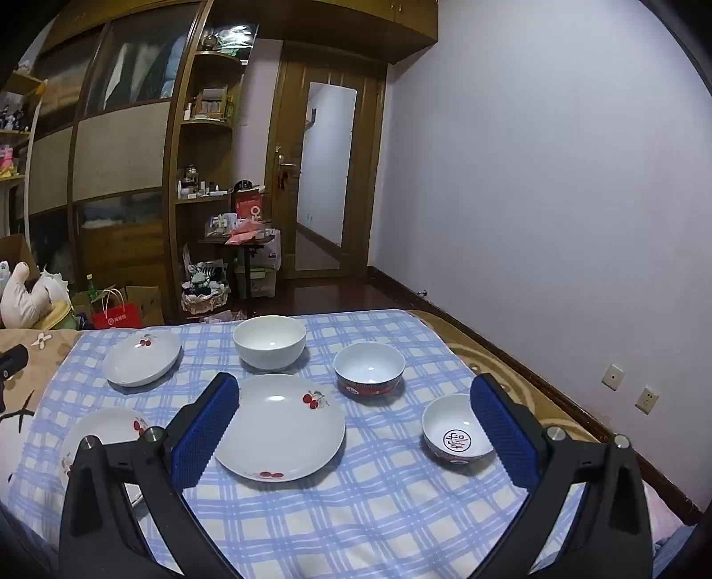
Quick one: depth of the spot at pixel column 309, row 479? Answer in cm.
27.1 cm

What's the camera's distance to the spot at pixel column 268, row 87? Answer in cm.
155.0 cm

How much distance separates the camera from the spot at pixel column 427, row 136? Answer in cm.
160.2 cm

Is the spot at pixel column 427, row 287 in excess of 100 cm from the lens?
yes

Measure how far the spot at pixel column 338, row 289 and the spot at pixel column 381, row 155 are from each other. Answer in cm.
121.5 cm

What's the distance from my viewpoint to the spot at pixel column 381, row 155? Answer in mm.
2146 mm

